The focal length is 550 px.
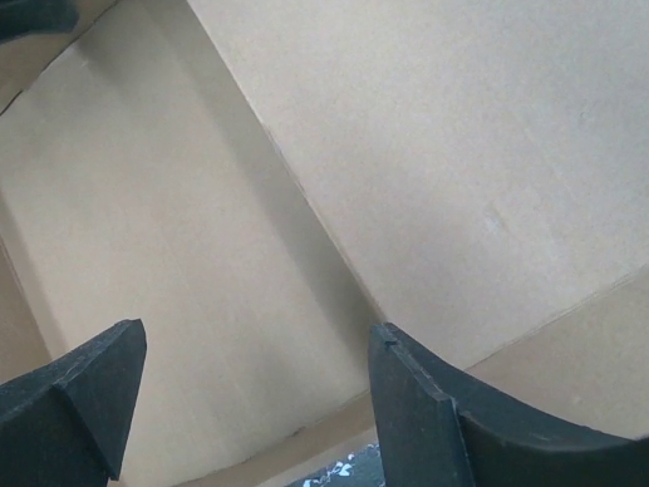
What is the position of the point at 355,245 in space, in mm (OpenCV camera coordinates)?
(11, 1, 208)

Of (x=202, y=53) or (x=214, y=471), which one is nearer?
(x=214, y=471)

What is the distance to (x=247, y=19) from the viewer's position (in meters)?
0.221

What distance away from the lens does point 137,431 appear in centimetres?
27.7

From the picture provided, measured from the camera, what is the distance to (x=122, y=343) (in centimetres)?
12.3

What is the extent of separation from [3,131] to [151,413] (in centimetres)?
19.3

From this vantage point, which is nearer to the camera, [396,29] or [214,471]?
[396,29]

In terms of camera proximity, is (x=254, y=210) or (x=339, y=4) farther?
(x=254, y=210)

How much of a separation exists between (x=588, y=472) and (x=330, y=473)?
0.226 metres

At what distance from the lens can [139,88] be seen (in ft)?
0.959

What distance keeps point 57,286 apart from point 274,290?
13.2 cm

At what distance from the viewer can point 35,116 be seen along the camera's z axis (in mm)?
310

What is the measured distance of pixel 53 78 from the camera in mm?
309

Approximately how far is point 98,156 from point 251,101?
123 millimetres

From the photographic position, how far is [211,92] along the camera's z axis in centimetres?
28.0

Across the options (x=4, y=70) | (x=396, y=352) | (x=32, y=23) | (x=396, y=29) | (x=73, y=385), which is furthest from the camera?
(x=4, y=70)

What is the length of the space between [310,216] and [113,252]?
113 mm

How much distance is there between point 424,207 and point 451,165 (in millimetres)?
18

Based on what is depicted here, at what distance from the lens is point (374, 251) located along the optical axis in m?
0.207

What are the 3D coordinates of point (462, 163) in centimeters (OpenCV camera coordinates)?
(5.0, -2.9, 20.4)

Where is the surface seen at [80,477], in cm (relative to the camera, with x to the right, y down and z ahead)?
(-4.5, 4.4, 9.6)

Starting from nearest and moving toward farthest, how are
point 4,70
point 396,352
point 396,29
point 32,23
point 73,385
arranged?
point 73,385, point 396,352, point 396,29, point 32,23, point 4,70

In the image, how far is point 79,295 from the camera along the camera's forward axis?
293 millimetres
